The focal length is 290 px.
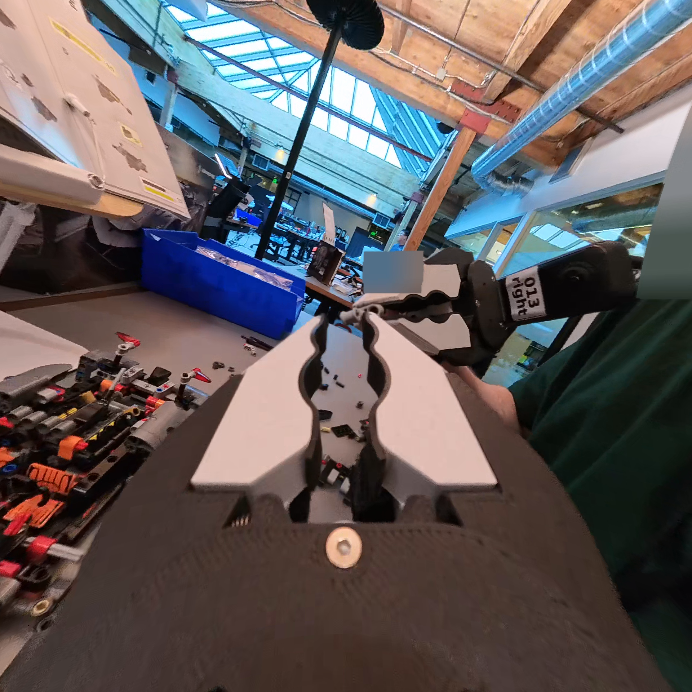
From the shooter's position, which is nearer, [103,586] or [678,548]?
[103,586]

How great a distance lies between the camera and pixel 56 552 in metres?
0.14

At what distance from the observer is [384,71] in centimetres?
359.5

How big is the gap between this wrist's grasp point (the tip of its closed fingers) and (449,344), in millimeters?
88

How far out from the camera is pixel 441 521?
6.3 cm

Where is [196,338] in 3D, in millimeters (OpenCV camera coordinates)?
(-231, -12, 451)

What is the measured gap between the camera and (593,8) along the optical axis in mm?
2365

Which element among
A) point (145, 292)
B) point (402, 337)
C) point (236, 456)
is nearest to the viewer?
point (236, 456)

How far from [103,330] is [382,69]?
15.578 feet

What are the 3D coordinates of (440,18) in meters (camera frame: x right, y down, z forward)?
(1.014, -3.491, 3.099)

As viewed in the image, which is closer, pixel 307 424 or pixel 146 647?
pixel 146 647

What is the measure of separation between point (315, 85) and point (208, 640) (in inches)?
74.92

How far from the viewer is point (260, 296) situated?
537 mm

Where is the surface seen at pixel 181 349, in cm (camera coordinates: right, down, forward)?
(-22.9, 0.4, 40.4)

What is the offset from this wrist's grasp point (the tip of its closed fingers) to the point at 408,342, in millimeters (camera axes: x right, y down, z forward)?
(23, 14, -43)

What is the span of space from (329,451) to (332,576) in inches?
12.26

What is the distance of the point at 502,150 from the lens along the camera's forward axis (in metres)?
3.27

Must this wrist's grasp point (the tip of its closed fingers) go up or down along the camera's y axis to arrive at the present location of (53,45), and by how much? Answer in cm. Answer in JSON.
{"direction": "up", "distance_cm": 25.4}

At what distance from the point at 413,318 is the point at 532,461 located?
0.395 ft

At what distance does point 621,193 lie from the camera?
2.81 m

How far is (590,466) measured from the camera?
252 mm

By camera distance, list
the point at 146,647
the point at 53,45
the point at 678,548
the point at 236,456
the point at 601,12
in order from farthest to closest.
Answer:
the point at 601,12 > the point at 53,45 > the point at 678,548 > the point at 236,456 > the point at 146,647

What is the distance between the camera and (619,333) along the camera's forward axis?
296 millimetres

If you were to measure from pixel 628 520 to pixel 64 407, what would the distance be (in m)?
0.42

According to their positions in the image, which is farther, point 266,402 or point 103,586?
point 266,402

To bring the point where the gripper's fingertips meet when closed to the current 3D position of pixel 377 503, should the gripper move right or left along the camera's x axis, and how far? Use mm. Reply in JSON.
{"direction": "right", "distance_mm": 26}

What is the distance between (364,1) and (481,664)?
1.92m
